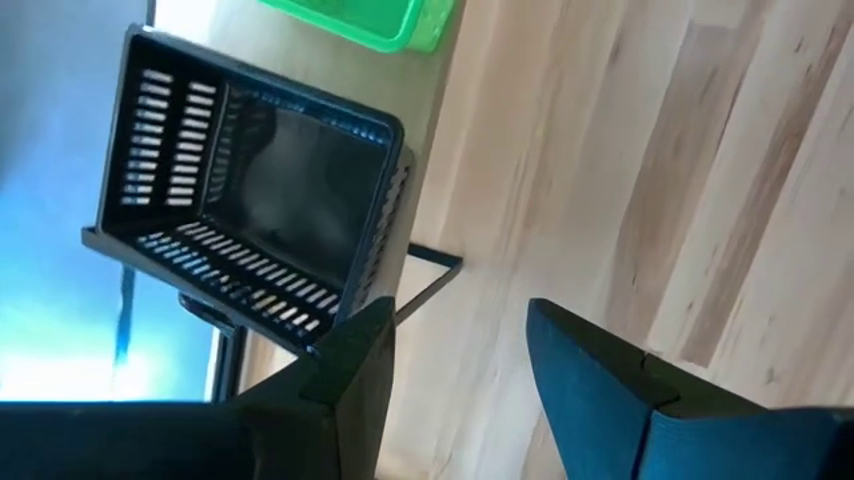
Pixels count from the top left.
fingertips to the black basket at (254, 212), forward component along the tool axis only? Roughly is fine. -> about 15 cm
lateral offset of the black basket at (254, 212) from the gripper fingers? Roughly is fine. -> 12 cm to the left
